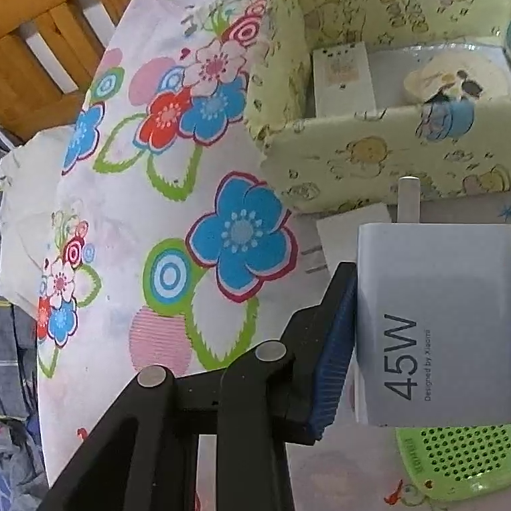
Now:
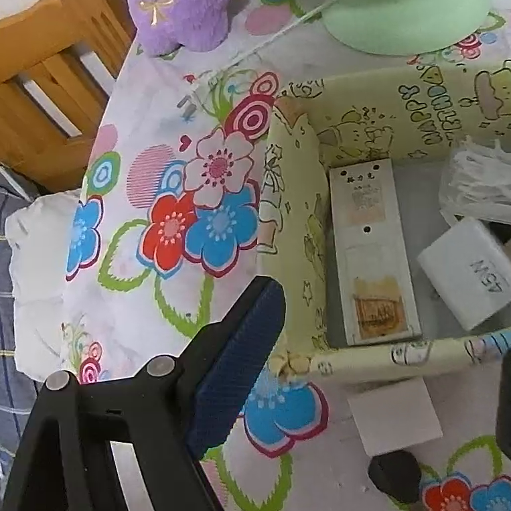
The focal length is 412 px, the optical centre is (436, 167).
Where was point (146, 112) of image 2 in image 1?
[150, 35]
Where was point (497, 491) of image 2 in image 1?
hidden
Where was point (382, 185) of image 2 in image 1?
[356, 56]
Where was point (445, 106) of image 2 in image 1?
out of view
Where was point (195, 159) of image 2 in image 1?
[193, 64]
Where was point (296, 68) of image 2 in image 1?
out of view
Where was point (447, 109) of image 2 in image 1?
out of view
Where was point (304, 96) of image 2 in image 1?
out of view
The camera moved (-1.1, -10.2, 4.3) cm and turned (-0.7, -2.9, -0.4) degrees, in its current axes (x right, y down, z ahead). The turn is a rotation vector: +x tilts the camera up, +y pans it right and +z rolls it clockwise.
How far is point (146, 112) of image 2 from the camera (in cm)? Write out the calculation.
In image 1: (150, 35)
Lens distortion: too large to triangulate
Estimated depth ≈ 34.4 cm
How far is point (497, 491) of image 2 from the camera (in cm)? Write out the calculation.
In image 1: hidden, so can't triangulate
Estimated depth ≈ 19.4 cm
